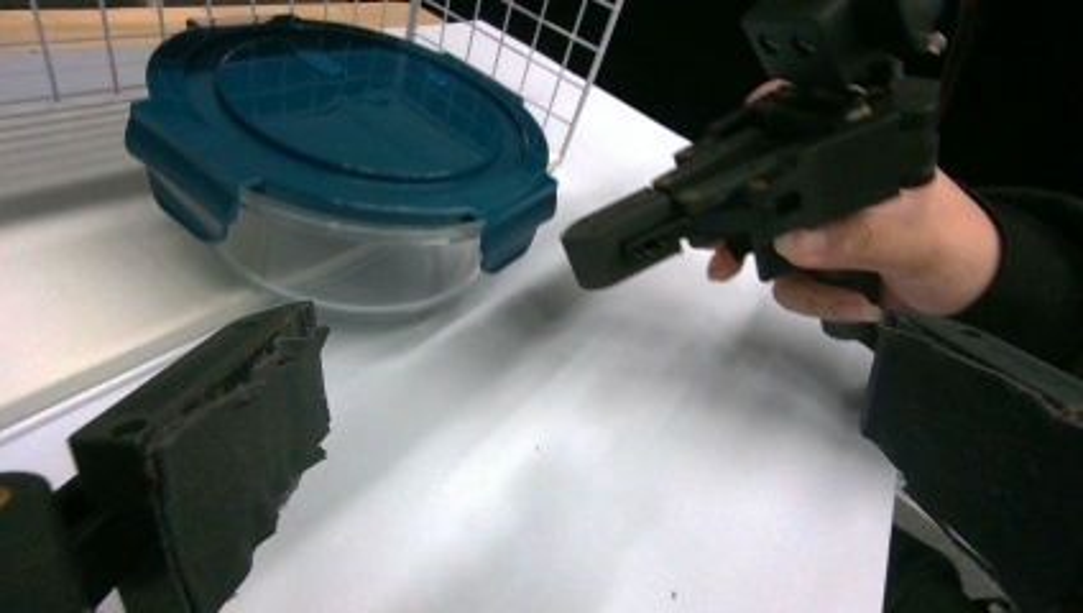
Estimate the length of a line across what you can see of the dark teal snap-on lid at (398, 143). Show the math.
Real span ≈ 14.4 cm
Edges: (130, 117), (547, 159)
Span in the image = √((547 − 130)² + (159 − 117)²) = 419 px
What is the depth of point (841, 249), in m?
0.20
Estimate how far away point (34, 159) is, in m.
0.23
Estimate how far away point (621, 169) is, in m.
0.44
